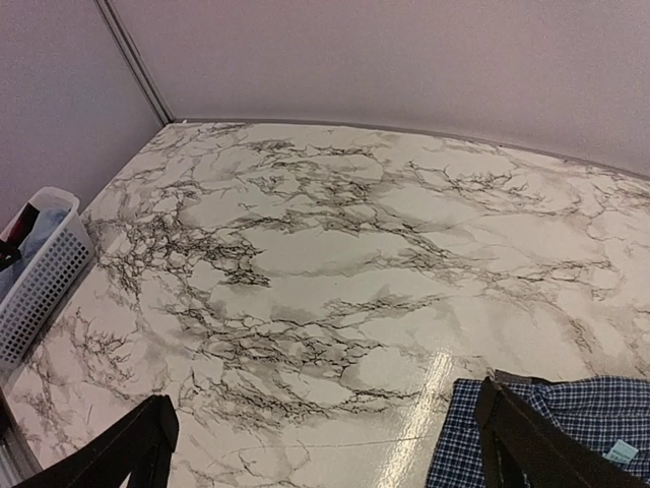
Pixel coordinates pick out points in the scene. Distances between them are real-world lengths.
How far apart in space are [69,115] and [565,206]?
0.951 metres

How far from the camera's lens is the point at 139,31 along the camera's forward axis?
639 millimetres

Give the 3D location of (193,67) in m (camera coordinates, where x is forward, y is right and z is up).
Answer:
(0.668, -0.269, 0.379)

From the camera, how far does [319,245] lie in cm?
42.6

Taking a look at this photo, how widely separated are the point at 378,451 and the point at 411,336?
11.5 centimetres

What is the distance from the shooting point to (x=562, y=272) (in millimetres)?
314

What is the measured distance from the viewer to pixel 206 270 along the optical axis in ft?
1.464

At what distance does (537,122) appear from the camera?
42.3 cm

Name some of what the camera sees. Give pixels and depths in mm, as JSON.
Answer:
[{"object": "checked shirt", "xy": [569, 419], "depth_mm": 186}]

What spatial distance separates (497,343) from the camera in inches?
11.51

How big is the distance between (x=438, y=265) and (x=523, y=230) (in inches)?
4.61

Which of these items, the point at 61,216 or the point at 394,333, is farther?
the point at 61,216

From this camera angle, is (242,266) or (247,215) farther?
(247,215)

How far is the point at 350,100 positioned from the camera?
0.566 m

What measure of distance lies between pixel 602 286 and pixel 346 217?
1.057ft

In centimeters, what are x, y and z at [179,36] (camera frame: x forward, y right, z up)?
(60.8, -28.8, 42.9)

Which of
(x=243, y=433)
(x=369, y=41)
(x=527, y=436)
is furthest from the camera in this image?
(x=369, y=41)

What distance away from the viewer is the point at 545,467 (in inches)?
2.18
